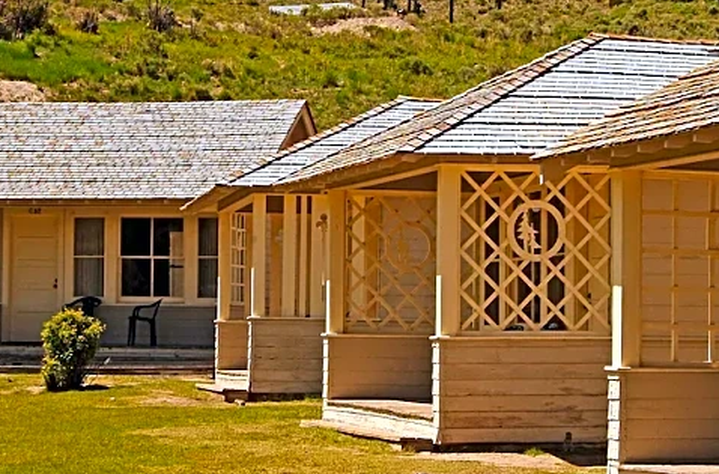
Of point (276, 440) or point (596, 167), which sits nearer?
point (596, 167)

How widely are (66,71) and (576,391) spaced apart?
116ft

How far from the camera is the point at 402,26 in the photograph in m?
71.9

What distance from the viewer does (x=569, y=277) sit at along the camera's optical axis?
16.6 meters

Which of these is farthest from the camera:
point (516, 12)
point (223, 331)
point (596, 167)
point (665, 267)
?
point (516, 12)

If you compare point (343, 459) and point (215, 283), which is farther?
point (215, 283)

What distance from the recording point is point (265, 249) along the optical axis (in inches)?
910

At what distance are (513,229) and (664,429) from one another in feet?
12.4

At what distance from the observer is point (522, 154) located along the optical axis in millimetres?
15069

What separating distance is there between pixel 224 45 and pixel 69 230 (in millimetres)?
28271

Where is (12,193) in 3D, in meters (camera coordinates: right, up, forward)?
(-5.68, 0.71, 29.92)

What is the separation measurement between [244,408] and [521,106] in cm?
698

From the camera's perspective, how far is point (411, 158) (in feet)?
50.0

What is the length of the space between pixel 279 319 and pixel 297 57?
3348cm

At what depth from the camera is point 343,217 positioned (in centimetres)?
1938

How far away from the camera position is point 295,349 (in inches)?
926

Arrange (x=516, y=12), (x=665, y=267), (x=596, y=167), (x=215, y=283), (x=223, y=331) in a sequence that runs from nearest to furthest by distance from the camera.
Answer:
(x=596, y=167), (x=665, y=267), (x=223, y=331), (x=215, y=283), (x=516, y=12)

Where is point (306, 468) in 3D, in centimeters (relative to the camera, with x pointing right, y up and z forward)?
(-43, -189, 1482)

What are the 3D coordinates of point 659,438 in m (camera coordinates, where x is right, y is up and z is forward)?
(2.11, -1.42, 12.76)

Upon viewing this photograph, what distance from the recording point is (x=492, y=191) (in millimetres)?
16251

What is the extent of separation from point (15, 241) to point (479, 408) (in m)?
17.0

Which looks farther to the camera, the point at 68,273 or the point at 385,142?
the point at 68,273

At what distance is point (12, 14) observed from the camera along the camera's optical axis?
182 ft
